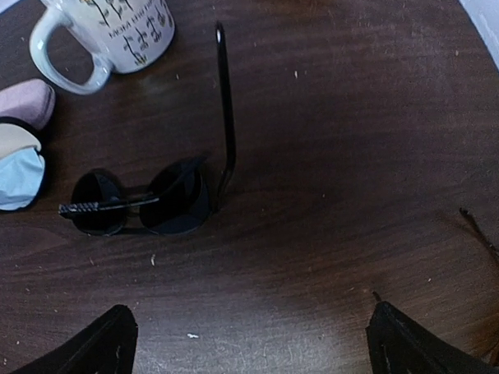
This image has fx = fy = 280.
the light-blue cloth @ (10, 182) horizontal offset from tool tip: 26cm left
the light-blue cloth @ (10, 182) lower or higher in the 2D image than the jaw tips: Higher
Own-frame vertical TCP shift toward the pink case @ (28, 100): Up
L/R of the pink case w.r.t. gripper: Left
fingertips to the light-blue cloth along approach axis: 14cm
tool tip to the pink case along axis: 17cm
